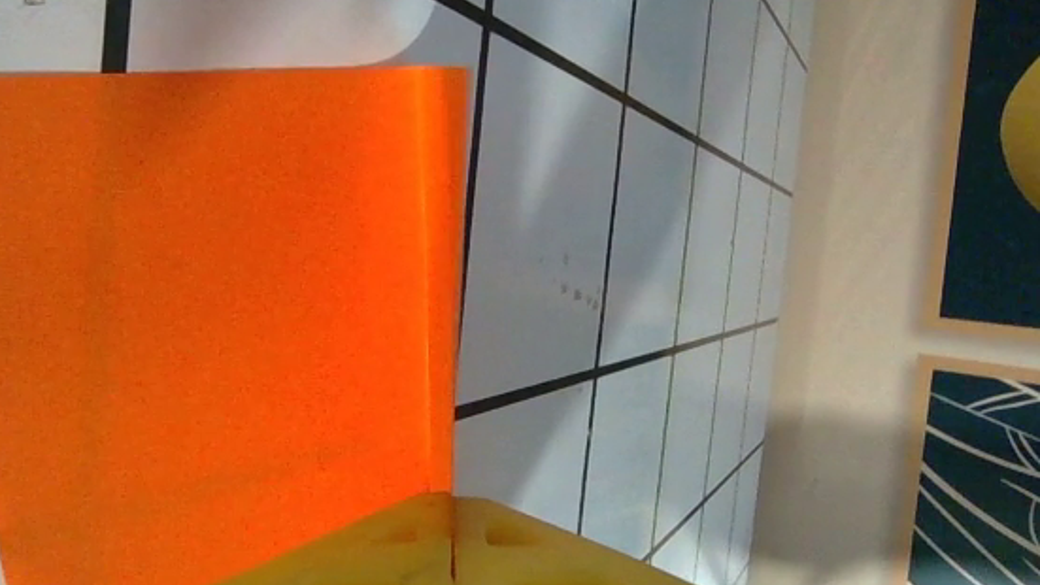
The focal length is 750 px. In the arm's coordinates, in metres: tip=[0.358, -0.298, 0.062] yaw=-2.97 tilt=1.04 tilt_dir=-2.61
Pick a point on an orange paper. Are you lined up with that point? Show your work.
Orange paper: pixel (199, 267)
Spot straight below the gripper: (199, 455)
Offset right in the image ≈ 0.001 m
Offset up in the image ≈ 0.030 m
Image right, in the arm's axes = (cos(yaw), sin(yaw)) = (cos(-2.97), sin(-2.97)) = (-0.985, -0.171)
Image up, in the arm's axes = (-sin(yaw), cos(yaw)) = (0.171, -0.985)
Move = offset right × image right + offset up × image up = 0.001 × (-0.985, -0.171) + 0.030 × (0.171, -0.985) = (0.004, -0.030) m
Goal = tip + move = (0.358, -0.298) + (0.004, -0.030) = (0.362, -0.328) m
Length of the move = √(0.004² + (-0.030)²) = 0.030 m
Lined up (within 0.02 m)? 0.030 ≥ 0.02, so no
